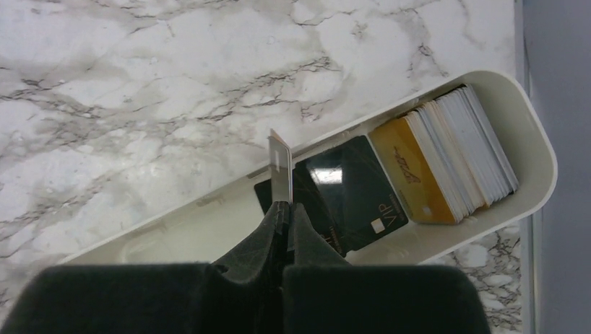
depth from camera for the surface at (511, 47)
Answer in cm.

27.7 centimeters.

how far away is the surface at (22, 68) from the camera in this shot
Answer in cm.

26.9 centimeters.

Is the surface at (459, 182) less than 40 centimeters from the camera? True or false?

True.

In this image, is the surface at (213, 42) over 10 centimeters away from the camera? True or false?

True.

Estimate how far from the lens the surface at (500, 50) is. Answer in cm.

27.7 centimeters.

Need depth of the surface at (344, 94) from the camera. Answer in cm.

27.5 centimeters.

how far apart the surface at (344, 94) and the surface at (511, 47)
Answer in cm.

15.9 centimeters.

